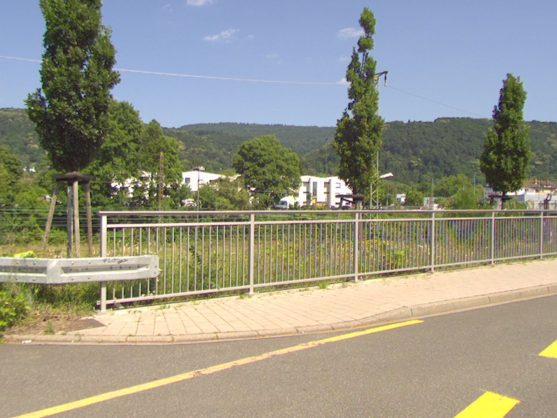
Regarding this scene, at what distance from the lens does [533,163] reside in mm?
16963

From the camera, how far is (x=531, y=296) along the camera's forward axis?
902cm

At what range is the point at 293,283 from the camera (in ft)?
30.0

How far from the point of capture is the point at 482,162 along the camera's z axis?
17.3 meters

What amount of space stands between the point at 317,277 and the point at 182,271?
2.75 m

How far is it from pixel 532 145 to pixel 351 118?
7.32m

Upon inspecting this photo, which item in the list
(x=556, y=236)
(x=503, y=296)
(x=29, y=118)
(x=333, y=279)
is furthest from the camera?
(x=556, y=236)

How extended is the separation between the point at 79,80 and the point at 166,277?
11.3ft

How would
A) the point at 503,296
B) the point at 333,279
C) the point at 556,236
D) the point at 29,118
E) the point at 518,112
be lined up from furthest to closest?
the point at 518,112
the point at 556,236
the point at 333,279
the point at 503,296
the point at 29,118

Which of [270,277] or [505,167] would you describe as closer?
[270,277]

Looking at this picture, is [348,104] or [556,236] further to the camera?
[556,236]

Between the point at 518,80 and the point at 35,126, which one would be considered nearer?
the point at 35,126

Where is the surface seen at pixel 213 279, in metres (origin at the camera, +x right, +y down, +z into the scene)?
(-1.19, 1.24, 9.09)

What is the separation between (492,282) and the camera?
32.2ft

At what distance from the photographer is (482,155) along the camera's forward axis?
56.8 feet

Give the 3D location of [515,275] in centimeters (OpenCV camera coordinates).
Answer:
(468, 127, 1075)

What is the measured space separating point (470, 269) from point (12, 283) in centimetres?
864

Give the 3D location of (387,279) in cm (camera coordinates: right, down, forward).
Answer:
(200, 127, 975)

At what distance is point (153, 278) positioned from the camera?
712 cm

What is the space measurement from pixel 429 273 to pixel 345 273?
2.31m

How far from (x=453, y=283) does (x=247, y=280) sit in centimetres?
376

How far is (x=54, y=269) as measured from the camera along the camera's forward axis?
5.99 m

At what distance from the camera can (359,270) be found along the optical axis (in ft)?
32.0
